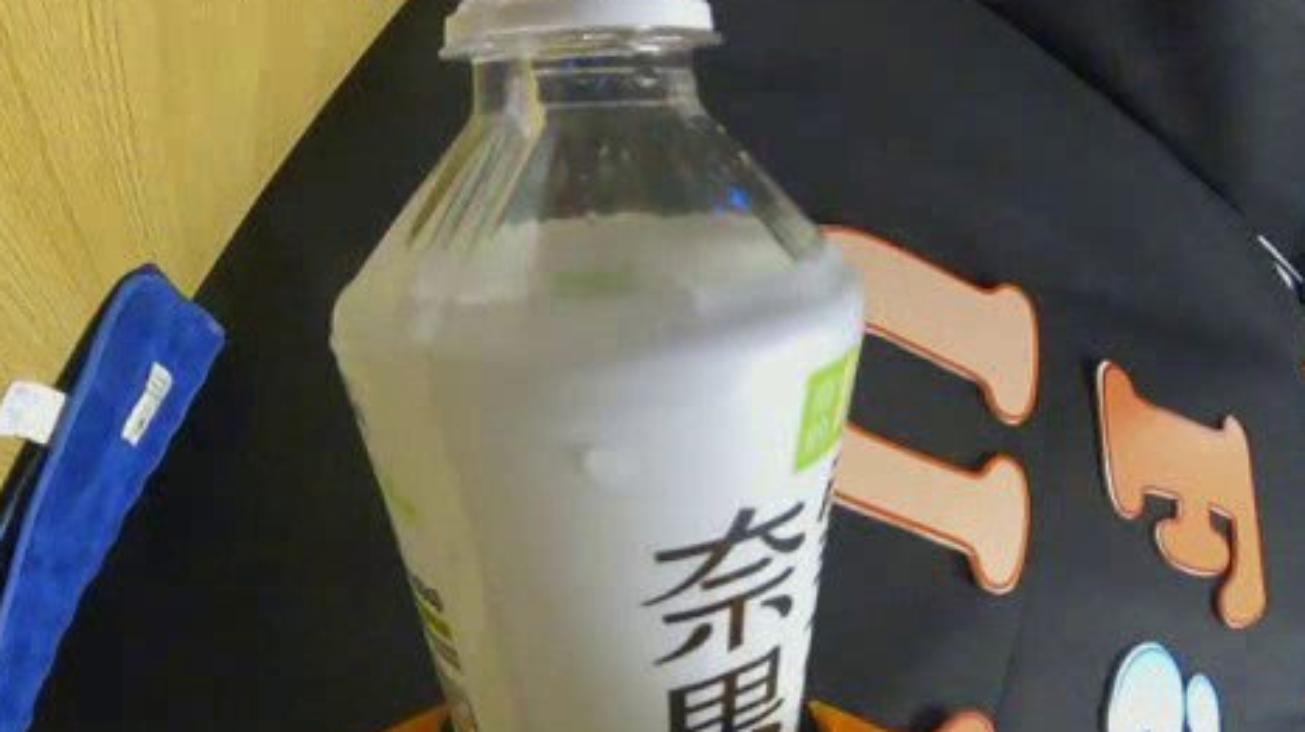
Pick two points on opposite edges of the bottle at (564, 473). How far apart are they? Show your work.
Actual size ≈ 4.5 cm
Opposite edges: (394, 522), (848, 393)
Size in the image = √((848 - 394)² + (522 - 393)²) = 472 px
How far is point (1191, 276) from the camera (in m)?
0.97
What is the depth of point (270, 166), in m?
0.57
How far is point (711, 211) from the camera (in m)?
0.08
